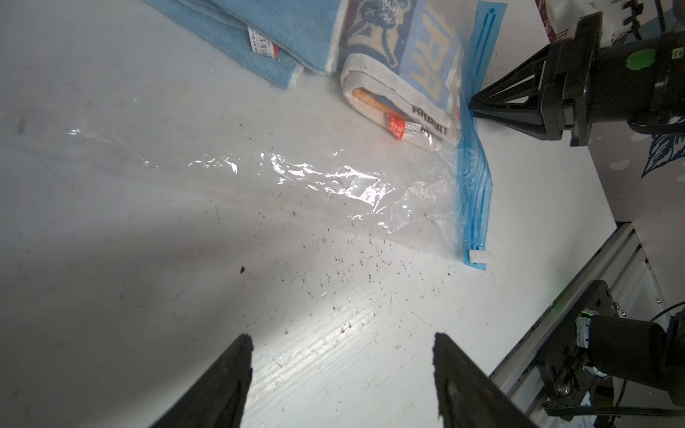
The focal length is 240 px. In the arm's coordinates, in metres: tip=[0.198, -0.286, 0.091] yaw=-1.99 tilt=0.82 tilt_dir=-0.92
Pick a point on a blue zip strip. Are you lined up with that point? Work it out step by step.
Blue zip strip: pixel (474, 180)
Where the gripper would land if lowered straight down: (288, 312)
Gap right in the picture ≈ 0.195 m
Gap up in the picture ≈ 0.114 m
Picture right, in the arm's axes = (cos(yaw), sin(yaw)) = (cos(-1.99), sin(-1.99)) = (-0.407, -0.913)
Picture up, in the arm's axes = (-sin(yaw), cos(yaw)) = (0.913, -0.407)
Move = gap right × picture right + gap up × picture up = 0.195 × (-0.407, -0.913) + 0.114 × (0.913, -0.407) = (0.025, -0.224) m
New position = tip + move = (0.198, -0.286) + (0.025, -0.224) = (0.223, -0.510) m
Length of the move = √(0.025² + (-0.224)²) = 0.225 m
Lined up (within 0.02 m)? 0.225 ≥ 0.02, so no
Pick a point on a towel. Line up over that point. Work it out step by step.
Towel: pixel (400, 77)
Where the gripper would land if lowered straight down: (288, 312)
Gap right in the picture ≈ 0.077 m
Gap up in the picture ≈ 0.174 m
Picture right, in the arm's axes = (cos(yaw), sin(yaw)) = (cos(-1.99), sin(-1.99)) = (-0.407, -0.913)
Picture up, in the arm's axes = (-sin(yaw), cos(yaw)) = (0.913, -0.407)
Move = gap right × picture right + gap up × picture up = 0.077 × (-0.407, -0.913) + 0.174 × (0.913, -0.407) = (0.128, -0.141) m
New position = tip + move = (0.198, -0.286) + (0.128, -0.141) = (0.326, -0.427) m
Length of the move = √(0.128² + (-0.141)²) = 0.190 m
Lined up before moving (within 0.02 m)? 0.190 ≥ 0.02, so no
